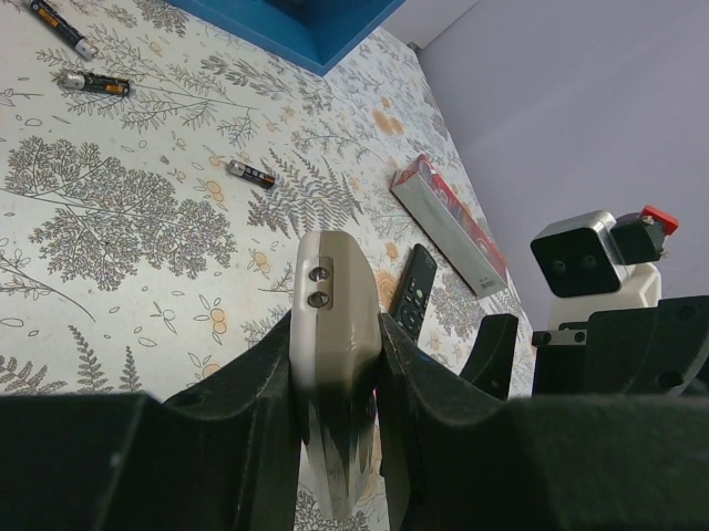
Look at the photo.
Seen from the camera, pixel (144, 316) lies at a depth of 23.2 cm.
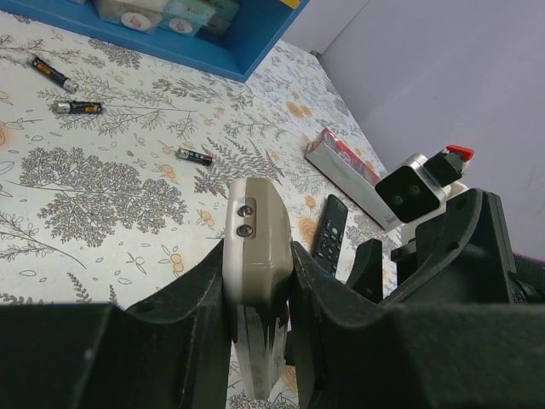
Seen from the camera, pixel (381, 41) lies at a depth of 77.9 cm.
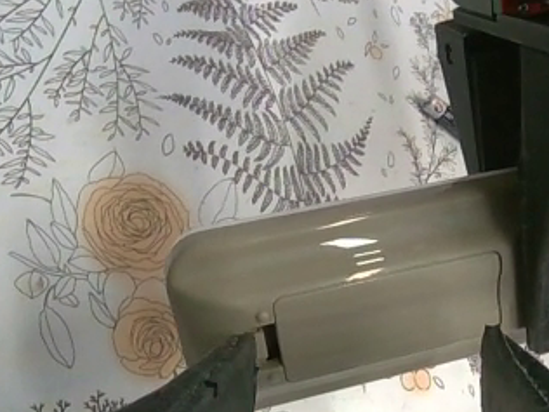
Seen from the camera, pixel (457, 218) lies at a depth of 15.6 cm.
